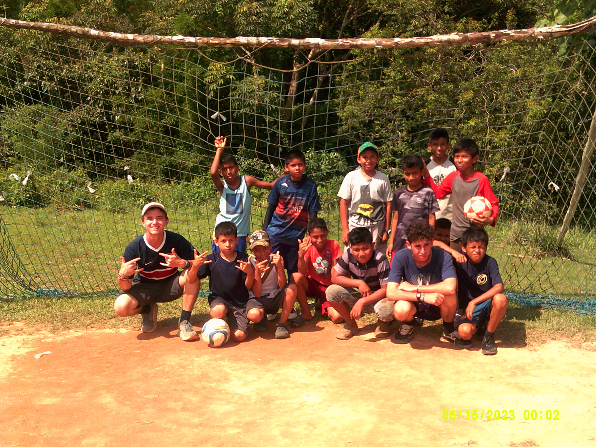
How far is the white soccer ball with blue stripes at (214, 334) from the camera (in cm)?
491.8
